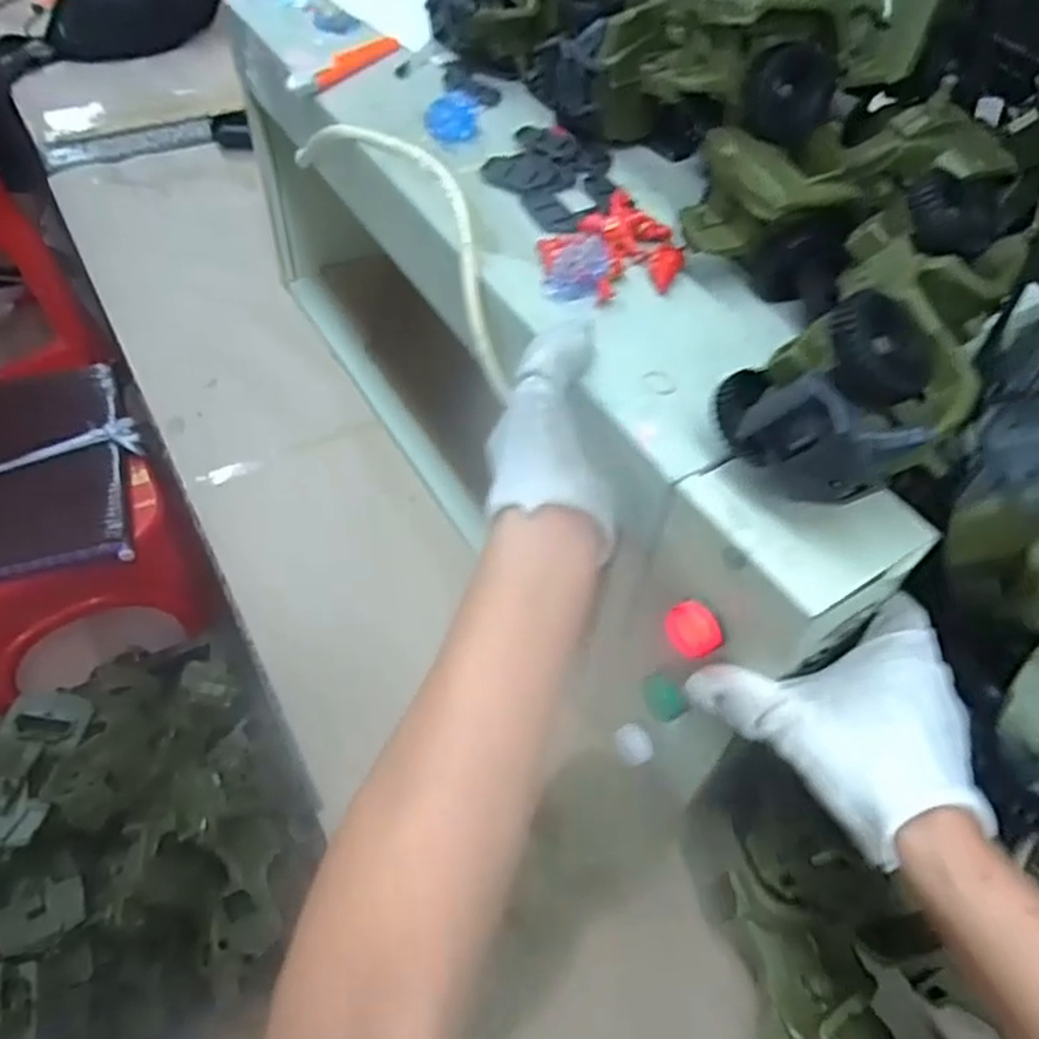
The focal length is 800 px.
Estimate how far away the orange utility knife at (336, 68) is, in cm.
58.4
